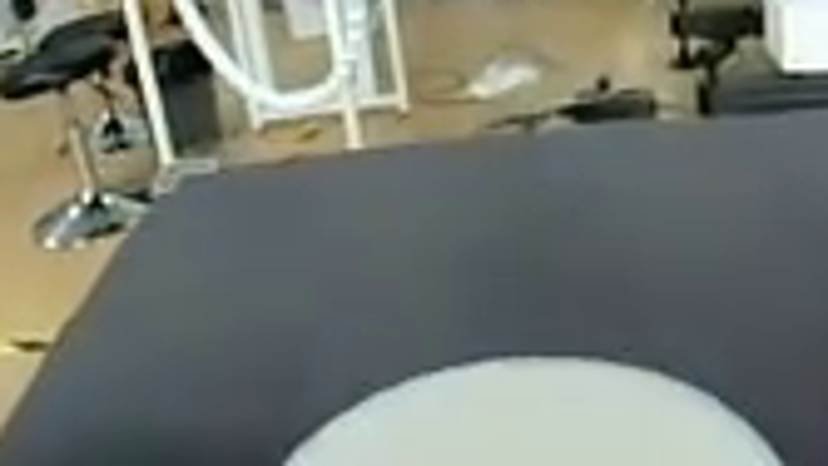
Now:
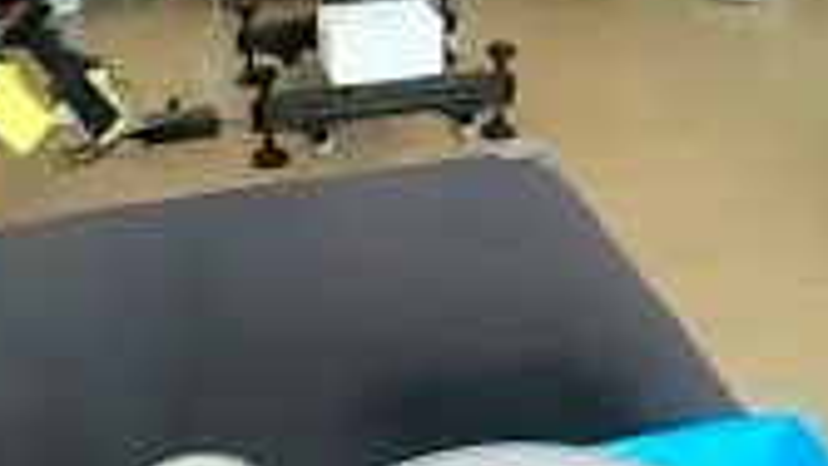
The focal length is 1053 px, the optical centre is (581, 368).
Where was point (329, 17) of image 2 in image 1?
[777, 1]
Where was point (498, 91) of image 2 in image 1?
out of view
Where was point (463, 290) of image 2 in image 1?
out of view
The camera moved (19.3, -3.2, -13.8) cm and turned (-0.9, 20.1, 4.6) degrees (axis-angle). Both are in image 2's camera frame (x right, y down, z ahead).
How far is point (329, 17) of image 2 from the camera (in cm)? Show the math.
In image 1: (777, 1)
Lens distortion: too large to triangulate
Estimated depth ≈ 250.0 cm
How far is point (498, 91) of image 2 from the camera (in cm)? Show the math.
In image 1: out of view, so can't triangulate
Estimated depth ≈ 262.6 cm
